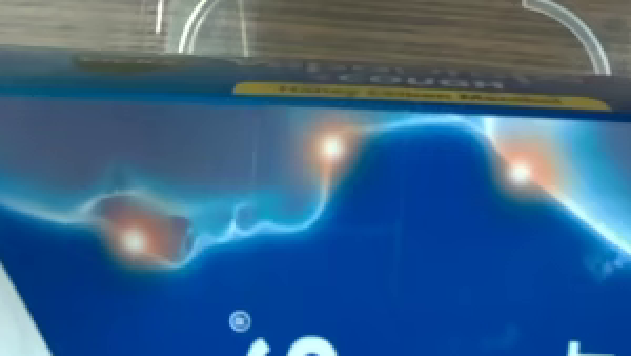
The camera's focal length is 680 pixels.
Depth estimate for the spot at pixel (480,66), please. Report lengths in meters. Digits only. 0.156
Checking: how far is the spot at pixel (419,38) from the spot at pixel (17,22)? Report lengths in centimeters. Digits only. 10.0
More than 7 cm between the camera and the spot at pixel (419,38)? Yep
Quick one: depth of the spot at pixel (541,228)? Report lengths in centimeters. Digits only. 5.4
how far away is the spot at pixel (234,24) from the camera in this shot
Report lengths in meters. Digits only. 0.164
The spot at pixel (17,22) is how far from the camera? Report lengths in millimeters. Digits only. 174
